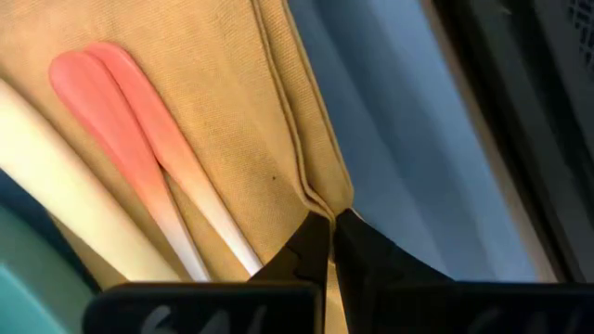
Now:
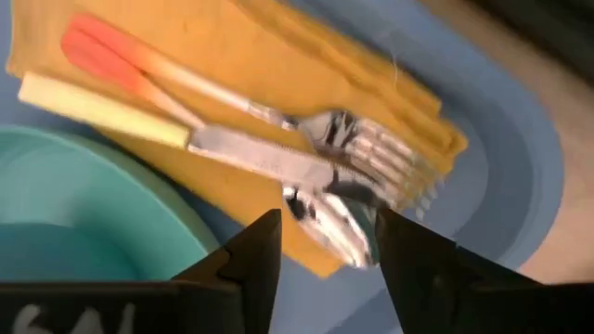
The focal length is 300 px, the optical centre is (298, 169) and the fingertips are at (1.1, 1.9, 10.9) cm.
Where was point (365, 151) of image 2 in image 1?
out of view
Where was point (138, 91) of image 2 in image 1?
[145, 193]
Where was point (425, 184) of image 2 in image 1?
out of view
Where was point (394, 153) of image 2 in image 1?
out of view
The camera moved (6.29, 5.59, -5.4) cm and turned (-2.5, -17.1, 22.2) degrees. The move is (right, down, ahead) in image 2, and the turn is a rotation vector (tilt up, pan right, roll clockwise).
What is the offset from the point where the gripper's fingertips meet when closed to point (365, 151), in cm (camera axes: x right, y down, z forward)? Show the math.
Same point in image 1: out of view, so can't triangulate
Estimated depth: about 13.1 cm
Right of the camera = (x - centre x) * depth / focal length = (365 - 298) * 13.1 / 300 = 2.9 cm
Down from the camera = (y - centre y) * depth / focal length = (151 - 169) * 13.1 / 300 = -0.8 cm
Offset = (right, down, depth) - fingertips = (2.9, -0.8, 13.1) - (1.1, 1.9, 10.9) = (1.8, -2.7, 2.2) cm
Is that point where the fingertips would close? no
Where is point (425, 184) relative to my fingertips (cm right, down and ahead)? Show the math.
Same point in image 1: out of view, so can't triangulate
Estimated depth: about 12.8 cm
Right of the camera = (x - centre x) * depth / focal length = (425 - 298) * 12.8 / 300 = 5.4 cm
Down from the camera = (y - centre y) * depth / focal length = (184 - 169) * 12.8 / 300 = 0.6 cm
Offset = (right, down, depth) - fingertips = (5.4, 0.6, 12.8) - (1.1, 1.9, 10.9) = (4.3, -1.3, 1.9) cm
Is that point where the fingertips would close? no
